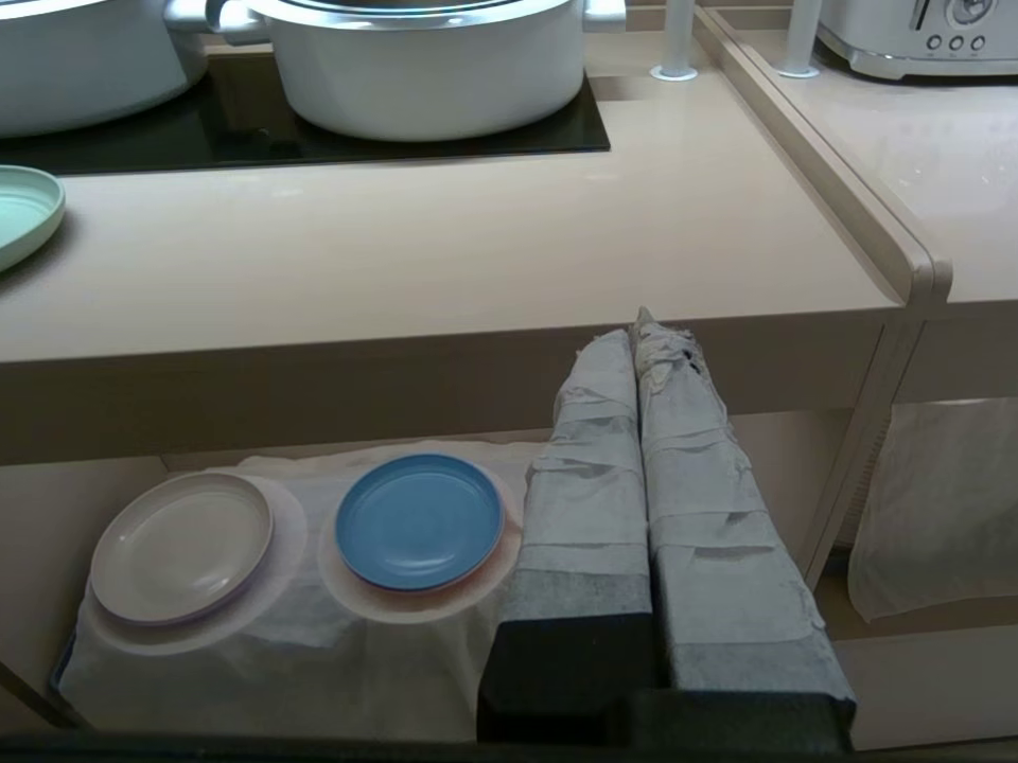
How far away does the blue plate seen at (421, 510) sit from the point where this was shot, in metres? Its depth is about 0.805 m.
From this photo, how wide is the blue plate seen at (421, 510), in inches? Just about 7.3 in.
